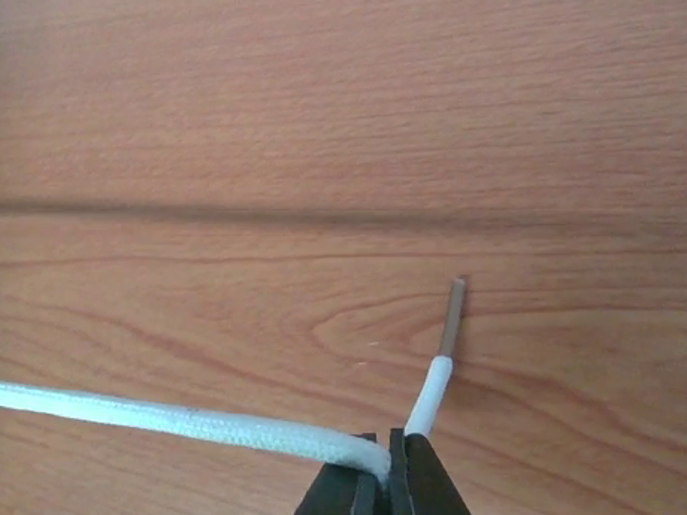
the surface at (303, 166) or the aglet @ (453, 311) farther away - the surface at (303, 166)
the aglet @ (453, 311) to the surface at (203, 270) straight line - 74 millimetres
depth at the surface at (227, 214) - 173 millimetres
